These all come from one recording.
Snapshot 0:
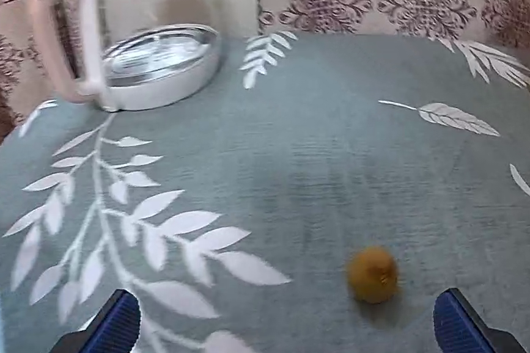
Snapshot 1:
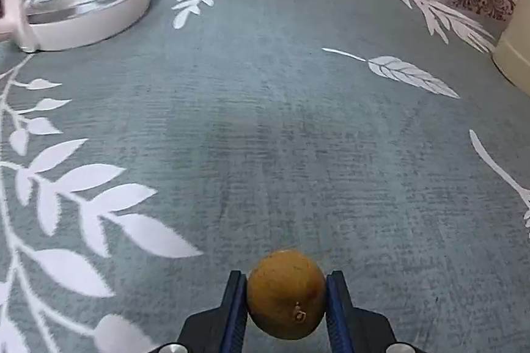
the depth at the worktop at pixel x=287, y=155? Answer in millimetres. 203
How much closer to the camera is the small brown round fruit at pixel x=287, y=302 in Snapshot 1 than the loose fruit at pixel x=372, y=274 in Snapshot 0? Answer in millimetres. 69
